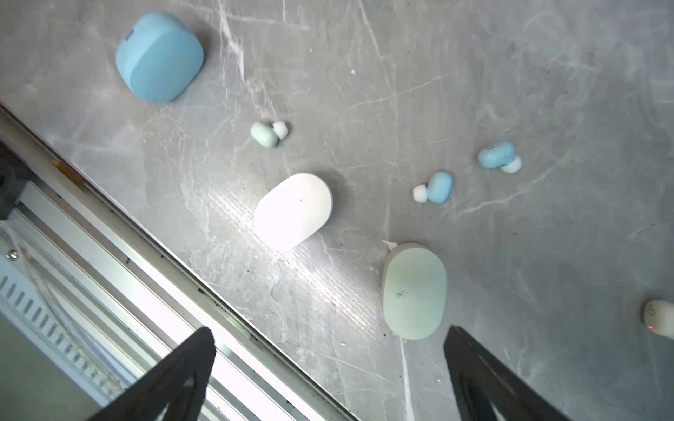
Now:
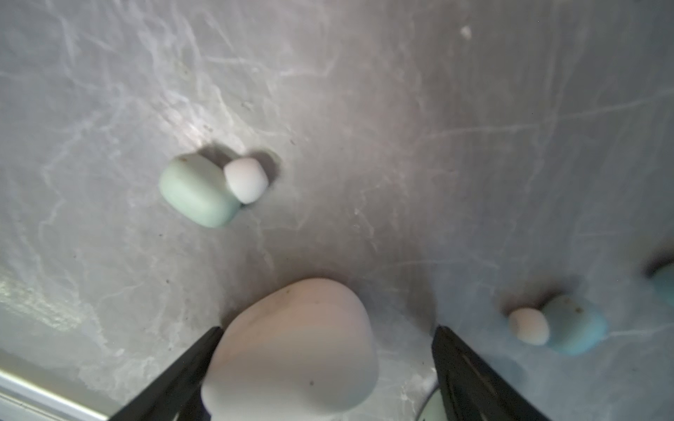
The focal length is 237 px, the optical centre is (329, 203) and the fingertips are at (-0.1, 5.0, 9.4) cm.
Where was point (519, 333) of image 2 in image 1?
[413, 197]
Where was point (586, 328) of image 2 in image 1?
[440, 182]
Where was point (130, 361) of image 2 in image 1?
[217, 245]
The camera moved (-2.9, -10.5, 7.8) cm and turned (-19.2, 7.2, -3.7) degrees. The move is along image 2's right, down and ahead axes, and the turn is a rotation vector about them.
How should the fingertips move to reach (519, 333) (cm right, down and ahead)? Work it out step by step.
In image 1: (413, 197)
Lens distortion: small
Corrected for the turn = (413, 197) rotated by (19.2, -7.2, 3.7) degrees = (387, 120)
Disparity in y = 120 − 333 = -213 px
Pixels from centre = 120 − 203 = -83 px
Depth = (focal length × move down − pixels from centre × move ahead) ÷ disparity = (237 × (-10.5) − (-83) × 7.8) ÷ (-213) = (-2488.5 − (-647.4)) ÷ (-213) = -1841.1 ÷ (-213) = 8.6 cm
Right of the camera ≈ 7.0 cm
Down from the camera ≈ 4.5 cm
Offset = (right, down, depth) − fingertips = (7.0, 4.5, 8.6) − (-0.1, 5.0, 9.4) = (7.1, -0.5, -0.8) cm
Between the fingers? no
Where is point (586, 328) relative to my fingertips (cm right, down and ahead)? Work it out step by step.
In image 1: (440, 182)
Lens distortion: small
Corrected for the turn = (440, 182) rotated by (19.2, -7.2, 3.7) degrees = (417, 106)
Disparity in y = 106 − 328 = -222 px
Pixels from centre = 106 − 203 = -97 px
Depth = (focal length × move down − pixels from centre × move ahead) ÷ disparity = (237 × (-10.5) − (-97) × 7.8) ÷ (-222) = (-2488.5 − (-756.6)) ÷ (-222) = -1731.9 ÷ (-222) = 7.8 cm
Right of the camera ≈ 8.5 cm
Down from the camera ≈ 3.9 cm
Offset = (right, down, depth) − fingertips = (8.5, 3.9, 7.8) − (-0.1, 5.0, 9.4) = (8.6, -1.1, -1.6) cm
Between the fingers? no
